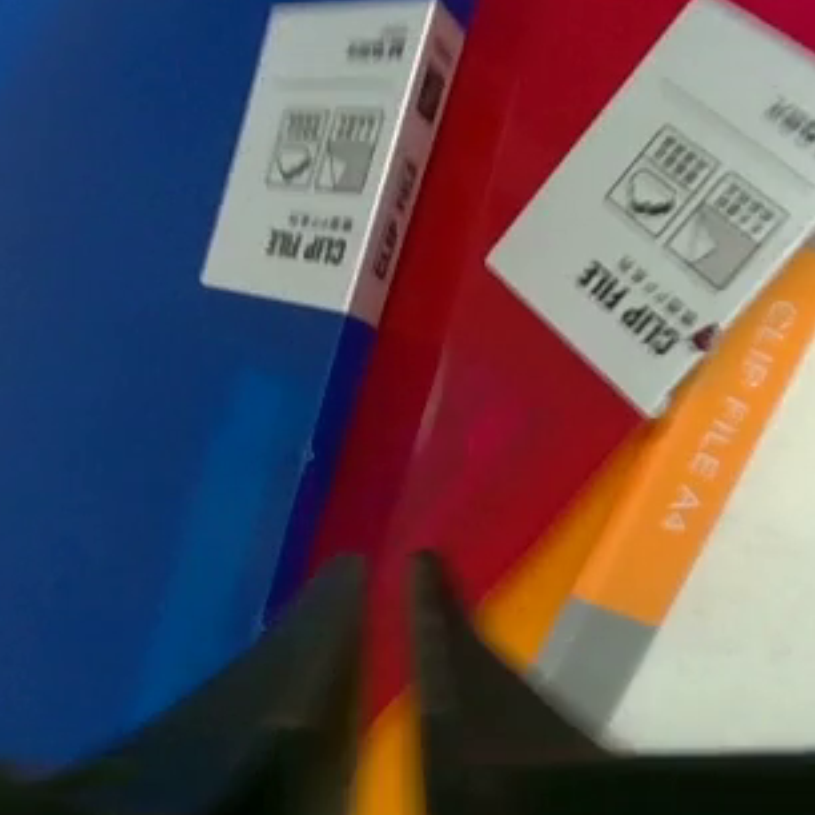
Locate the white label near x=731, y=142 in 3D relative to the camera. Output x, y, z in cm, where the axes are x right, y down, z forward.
5.9, -5.7, 20.2
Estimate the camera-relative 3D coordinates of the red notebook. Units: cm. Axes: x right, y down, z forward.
1.2, -0.2, 22.8
